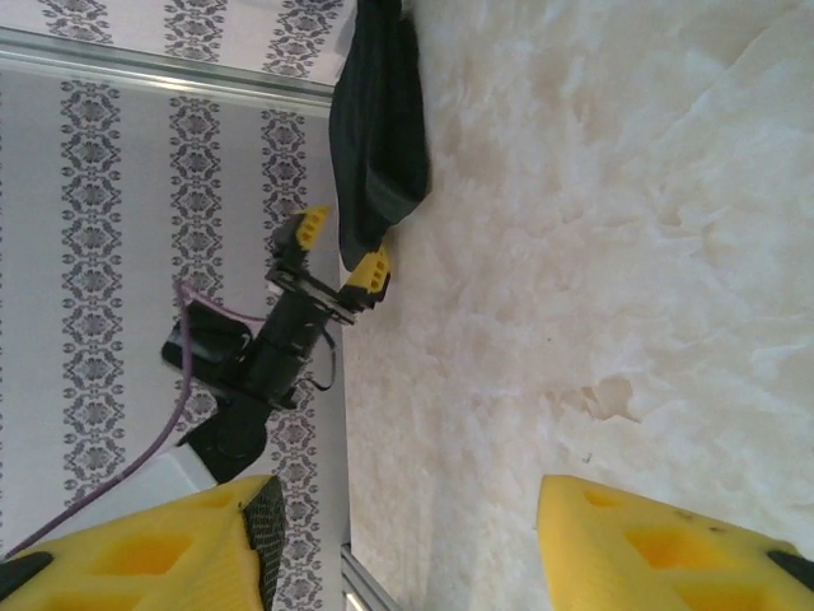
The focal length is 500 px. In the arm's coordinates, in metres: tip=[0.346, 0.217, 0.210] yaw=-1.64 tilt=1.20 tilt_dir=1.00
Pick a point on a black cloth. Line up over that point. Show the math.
Black cloth: at (379, 158)
Where the gripper would land: right of the image
Error right in the image ≈ -0.376 m
Error up in the image ≈ 0.191 m
Image right, in the arm's axes = (cos(yaw), sin(yaw)) = (cos(-1.64), sin(-1.64)) = (-0.069, -0.998)
Image up, in the arm's axes = (-sin(yaw), cos(yaw)) = (0.998, -0.069)
Move = error right * image right + error up * image up = -0.376 * (-0.069, -0.998) + 0.191 * (0.998, -0.069) = (0.217, 0.362) m
New position = tip + move = (0.346, 0.217) + (0.217, 0.362) = (0.563, 0.579) m
Distance to move = sqrt(0.217^2 + 0.362^2) = 0.422 m
Already lined up (within 0.02 m)? 0.422 >= 0.02, so no
